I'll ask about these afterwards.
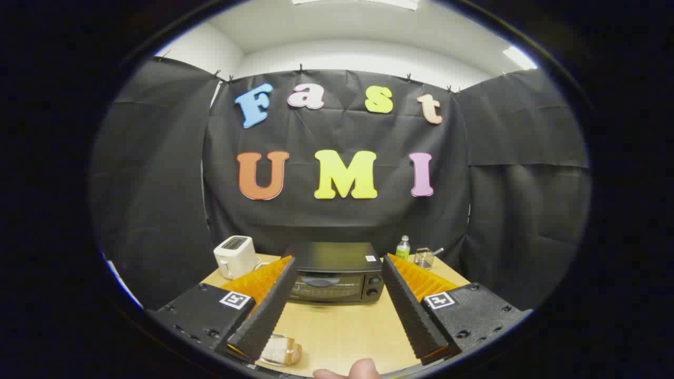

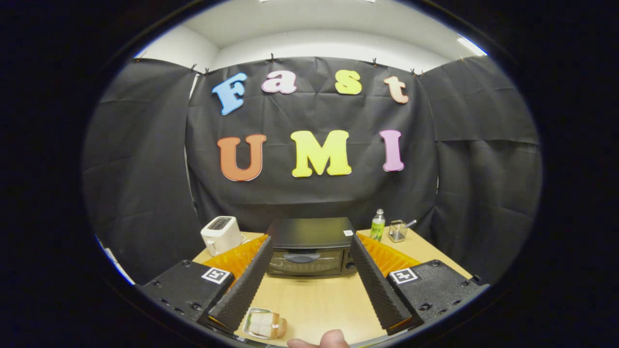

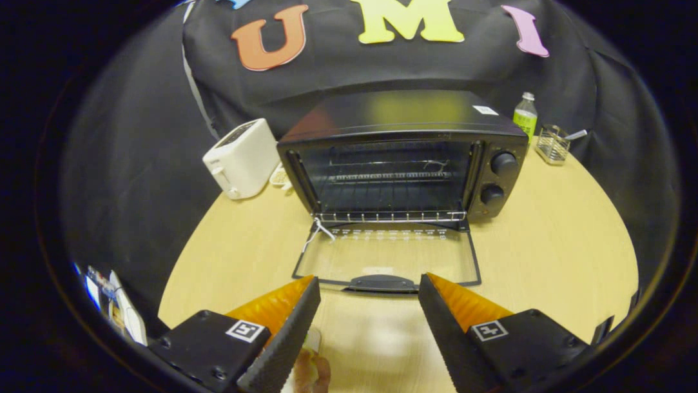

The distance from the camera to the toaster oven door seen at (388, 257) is 30.2 centimeters.
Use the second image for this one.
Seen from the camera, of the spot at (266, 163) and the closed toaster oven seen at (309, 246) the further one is the spot at (266, 163).
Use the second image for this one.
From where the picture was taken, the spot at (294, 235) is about 49.1 centimeters away.
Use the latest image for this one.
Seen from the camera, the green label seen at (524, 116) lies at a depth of 31.1 centimeters.
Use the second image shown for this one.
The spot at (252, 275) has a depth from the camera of 7.6 centimeters.
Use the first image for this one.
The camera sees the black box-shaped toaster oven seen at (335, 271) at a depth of 43.4 centimeters.
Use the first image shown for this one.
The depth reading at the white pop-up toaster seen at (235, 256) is 50.1 centimeters.
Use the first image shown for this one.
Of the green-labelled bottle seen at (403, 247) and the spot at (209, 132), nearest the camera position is the green-labelled bottle seen at (403, 247).
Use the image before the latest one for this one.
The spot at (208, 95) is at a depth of 76.1 centimeters.
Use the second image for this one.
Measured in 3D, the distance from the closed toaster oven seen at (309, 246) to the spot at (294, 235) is 8.6 centimeters.
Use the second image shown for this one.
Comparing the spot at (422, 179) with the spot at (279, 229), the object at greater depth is the spot at (422, 179).
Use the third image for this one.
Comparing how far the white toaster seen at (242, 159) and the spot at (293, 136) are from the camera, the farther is the white toaster seen at (242, 159).
